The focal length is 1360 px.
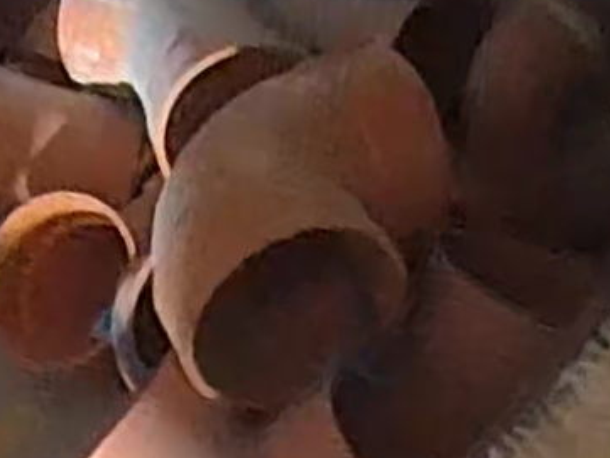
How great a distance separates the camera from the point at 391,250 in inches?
25.95

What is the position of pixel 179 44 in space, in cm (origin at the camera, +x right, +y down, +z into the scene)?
(-7.8, -11.4, 84.0)

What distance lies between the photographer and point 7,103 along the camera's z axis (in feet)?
3.122

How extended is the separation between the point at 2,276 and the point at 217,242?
29.9cm

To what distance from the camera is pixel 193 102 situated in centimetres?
80.4

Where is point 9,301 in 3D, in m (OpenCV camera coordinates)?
(-0.194, 0.048, 0.883)

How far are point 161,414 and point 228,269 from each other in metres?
0.075

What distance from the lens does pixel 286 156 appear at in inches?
26.12

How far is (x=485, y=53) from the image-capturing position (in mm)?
858

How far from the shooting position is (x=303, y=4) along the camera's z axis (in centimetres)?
86.6

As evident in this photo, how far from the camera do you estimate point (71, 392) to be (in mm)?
851

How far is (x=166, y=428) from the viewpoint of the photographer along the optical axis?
2.059 ft

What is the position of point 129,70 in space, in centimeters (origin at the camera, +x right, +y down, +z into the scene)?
(-12.2, -11.0, 93.8)

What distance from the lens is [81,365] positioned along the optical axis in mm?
850
